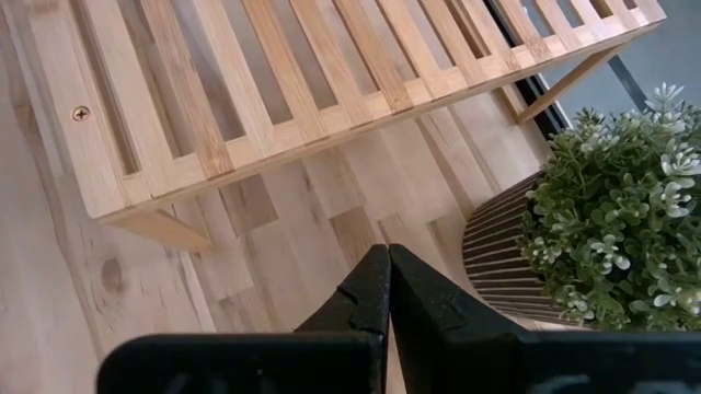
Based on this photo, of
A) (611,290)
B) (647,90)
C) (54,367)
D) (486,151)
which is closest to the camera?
(611,290)

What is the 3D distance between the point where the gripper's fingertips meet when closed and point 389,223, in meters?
0.26

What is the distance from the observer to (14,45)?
0.35 meters

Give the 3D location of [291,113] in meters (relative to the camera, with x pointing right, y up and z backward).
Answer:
(-0.037, 0.047, -0.197)

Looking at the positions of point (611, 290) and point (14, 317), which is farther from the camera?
point (14, 317)

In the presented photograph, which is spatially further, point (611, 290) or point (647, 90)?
point (647, 90)

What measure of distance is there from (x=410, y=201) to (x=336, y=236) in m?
0.09

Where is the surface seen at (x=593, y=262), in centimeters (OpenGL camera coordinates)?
(12.6, -3.5, -18.9)

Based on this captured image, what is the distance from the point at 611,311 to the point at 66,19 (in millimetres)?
340

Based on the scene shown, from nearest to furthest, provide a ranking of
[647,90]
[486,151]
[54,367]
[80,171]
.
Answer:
[80,171]
[54,367]
[486,151]
[647,90]

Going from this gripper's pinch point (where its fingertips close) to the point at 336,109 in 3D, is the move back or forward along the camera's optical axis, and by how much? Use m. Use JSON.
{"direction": "forward", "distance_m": 0.093}

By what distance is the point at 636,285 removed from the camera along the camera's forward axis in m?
0.19

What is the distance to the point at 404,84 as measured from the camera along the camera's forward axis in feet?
0.70

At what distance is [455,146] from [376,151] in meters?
0.09

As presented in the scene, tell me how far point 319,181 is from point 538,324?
26.6 centimetres

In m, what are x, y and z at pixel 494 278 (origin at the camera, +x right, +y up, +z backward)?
(0.119, -0.070, -0.310)

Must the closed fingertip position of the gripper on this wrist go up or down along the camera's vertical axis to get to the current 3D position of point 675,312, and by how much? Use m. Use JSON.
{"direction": "down", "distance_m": 0.039}

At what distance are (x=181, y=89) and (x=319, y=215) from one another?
0.626 ft

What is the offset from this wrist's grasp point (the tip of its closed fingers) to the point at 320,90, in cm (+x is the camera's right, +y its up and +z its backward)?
(-3.3, 8.3, -10.4)

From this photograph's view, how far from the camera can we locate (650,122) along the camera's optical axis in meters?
0.19

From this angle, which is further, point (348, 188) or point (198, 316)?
point (348, 188)

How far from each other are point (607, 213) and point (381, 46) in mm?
159

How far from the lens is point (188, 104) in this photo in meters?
0.19

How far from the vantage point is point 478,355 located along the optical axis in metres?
0.04

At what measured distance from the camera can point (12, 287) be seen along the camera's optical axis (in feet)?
0.99

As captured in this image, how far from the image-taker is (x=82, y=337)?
0.30 m

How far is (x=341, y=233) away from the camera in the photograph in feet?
1.17
